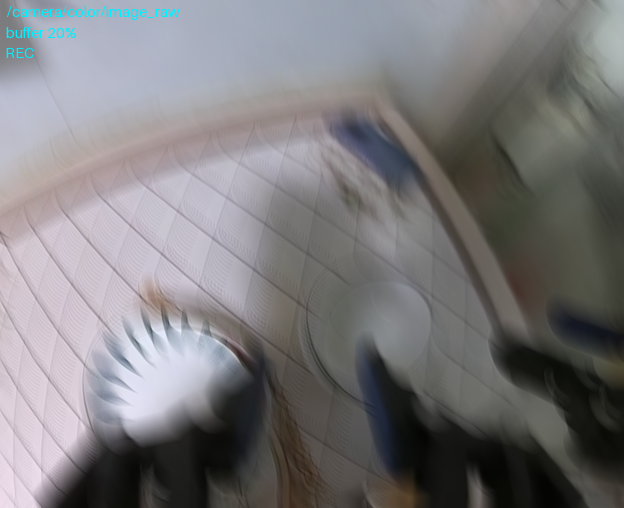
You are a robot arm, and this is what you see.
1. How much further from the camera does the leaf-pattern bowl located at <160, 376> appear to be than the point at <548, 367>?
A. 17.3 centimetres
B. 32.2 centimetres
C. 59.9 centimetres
A
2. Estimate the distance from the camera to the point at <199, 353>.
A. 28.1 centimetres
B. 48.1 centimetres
A
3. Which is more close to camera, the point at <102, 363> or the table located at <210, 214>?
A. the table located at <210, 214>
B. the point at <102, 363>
B
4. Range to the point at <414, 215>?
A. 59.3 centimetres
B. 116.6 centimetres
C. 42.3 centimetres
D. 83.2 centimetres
C
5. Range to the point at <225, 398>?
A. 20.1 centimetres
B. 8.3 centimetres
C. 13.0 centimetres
B
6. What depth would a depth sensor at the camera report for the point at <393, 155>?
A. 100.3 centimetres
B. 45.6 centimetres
B
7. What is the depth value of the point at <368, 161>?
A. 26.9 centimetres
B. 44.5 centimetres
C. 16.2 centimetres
B
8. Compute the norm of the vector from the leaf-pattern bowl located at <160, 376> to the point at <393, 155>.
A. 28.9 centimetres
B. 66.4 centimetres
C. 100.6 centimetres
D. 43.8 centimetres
D
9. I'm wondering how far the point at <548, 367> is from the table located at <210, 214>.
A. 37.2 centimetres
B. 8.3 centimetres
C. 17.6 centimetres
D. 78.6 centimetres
A
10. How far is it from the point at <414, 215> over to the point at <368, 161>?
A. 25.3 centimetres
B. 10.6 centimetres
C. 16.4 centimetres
B
